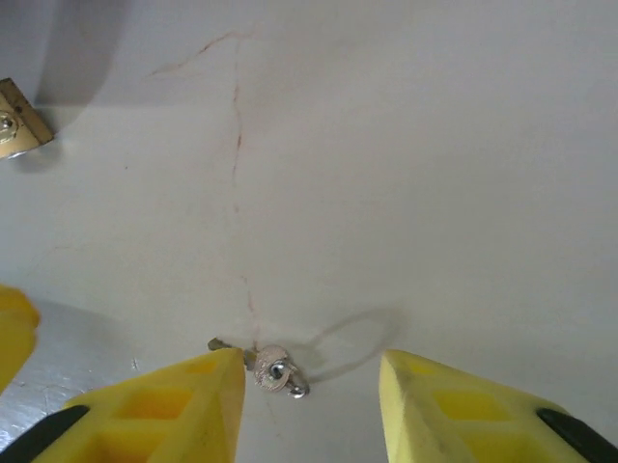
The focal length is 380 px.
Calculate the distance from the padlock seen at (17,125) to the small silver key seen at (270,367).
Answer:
~13.4 cm
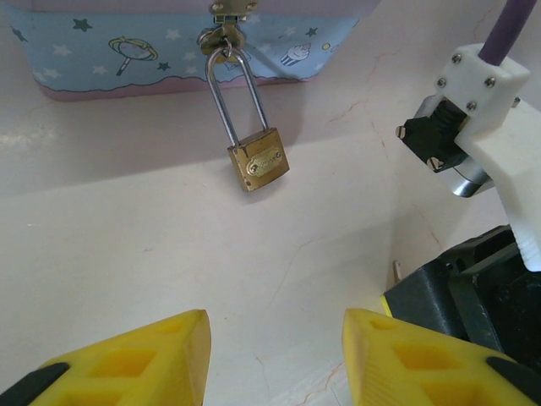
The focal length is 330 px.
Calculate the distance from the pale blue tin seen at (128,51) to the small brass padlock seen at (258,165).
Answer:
~8.1 cm
